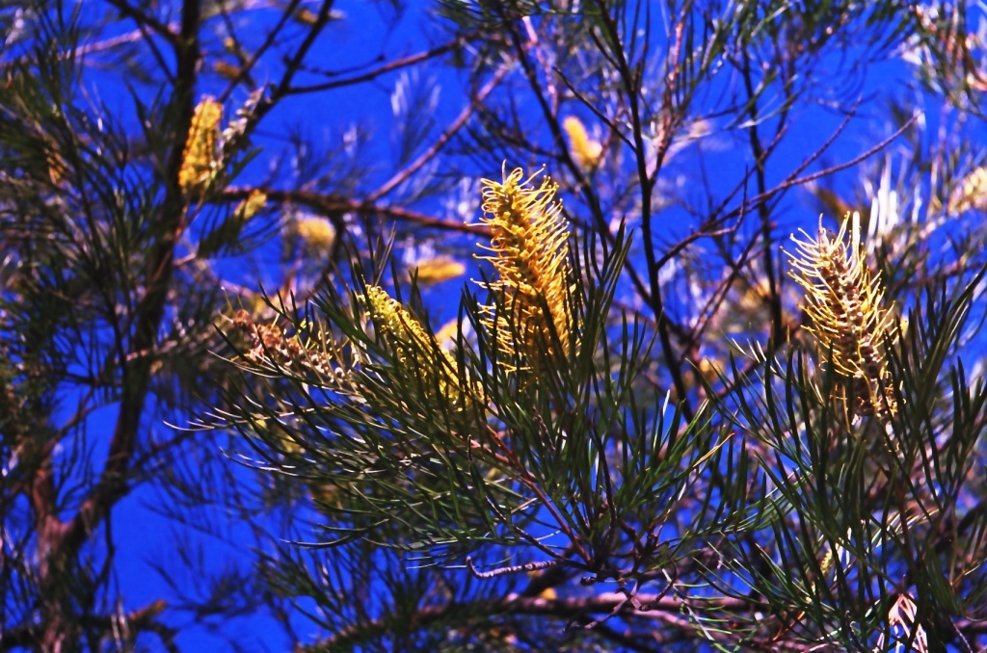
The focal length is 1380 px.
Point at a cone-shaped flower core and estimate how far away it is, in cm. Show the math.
Pixel: (846, 314)
Opposite edges: (820, 227), (879, 414)
Apparent size = √((879 - 820)² + (414 - 227)²) = 196 px
Physical size ≈ 10.5 cm
Distance from the camera = focal length · physical size / apparent size = 1380 · 10.5 / 196 = 73.9 cm
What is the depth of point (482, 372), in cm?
74.2
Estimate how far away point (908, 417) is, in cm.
71.7
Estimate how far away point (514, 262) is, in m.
0.736
